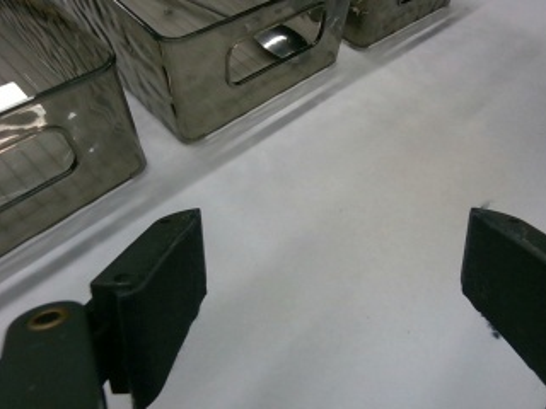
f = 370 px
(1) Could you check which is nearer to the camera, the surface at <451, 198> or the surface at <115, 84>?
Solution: surface at <115, 84>
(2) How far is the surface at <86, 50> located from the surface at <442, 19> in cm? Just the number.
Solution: 32.5
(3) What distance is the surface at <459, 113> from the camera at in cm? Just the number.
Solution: 28.1
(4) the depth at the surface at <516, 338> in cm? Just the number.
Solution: 7.7
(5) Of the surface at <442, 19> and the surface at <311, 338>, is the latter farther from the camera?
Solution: Nope.
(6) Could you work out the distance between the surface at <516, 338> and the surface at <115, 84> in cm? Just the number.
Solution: 18.3
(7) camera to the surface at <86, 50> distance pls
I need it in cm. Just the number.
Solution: 19.3
